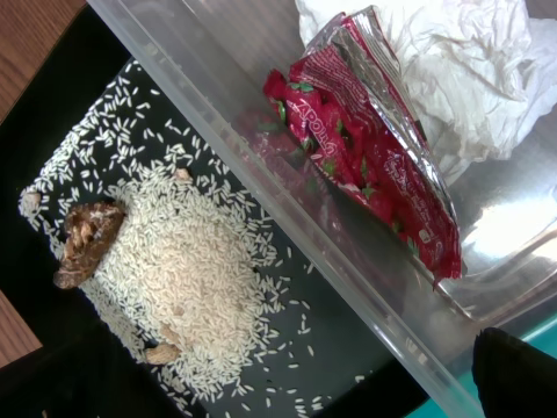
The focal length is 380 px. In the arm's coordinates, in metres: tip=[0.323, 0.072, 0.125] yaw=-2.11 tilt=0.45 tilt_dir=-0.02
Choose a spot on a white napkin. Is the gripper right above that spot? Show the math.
White napkin: at (492, 59)
Spot straight below the gripper: (345, 253)
Gap right in the picture ≈ 0.066 m
Gap up in the picture ≈ 0.094 m
Picture right, in the arm's axes = (cos(yaw), sin(yaw)) = (cos(-2.11), sin(-2.11)) = (-0.513, -0.858)
Picture up, in the arm's axes = (-sin(yaw), cos(yaw)) = (0.858, -0.513)
Move = gap right * picture right + gap up * picture up = 0.066 * (-0.513, -0.858) + 0.094 * (0.858, -0.513) = (0.047, -0.105) m
Goal = tip + move = (0.323, 0.072) + (0.047, -0.105) = (0.370, -0.033) m
Length of the move = sqrt(0.047^2 + (-0.105)^2) = 0.115 m
Lined up (within 0.02 m)? 0.115 >= 0.02, so no
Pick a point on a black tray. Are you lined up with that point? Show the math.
Black tray: at (84, 63)
Spot straight below the gripper: (345, 253)
Gap right in the picture ≈ -0.158 m
Gap up in the picture ≈ 0.112 m
Picture right, in the arm's axes = (cos(yaw), sin(yaw)) = (cos(-2.11), sin(-2.11)) = (-0.513, -0.858)
Picture up, in the arm's axes = (-sin(yaw), cos(yaw)) = (0.858, -0.513)
Move = gap right * picture right + gap up * picture up = -0.158 * (-0.513, -0.858) + 0.112 * (0.858, -0.513) = (0.177, 0.078) m
Goal = tip + move = (0.323, 0.072) + (0.177, 0.078) = (0.500, 0.150) m
Length of the move = sqrt(0.177^2 + 0.078^2) = 0.193 m
Lined up (within 0.02 m)? 0.193 >= 0.02, so no
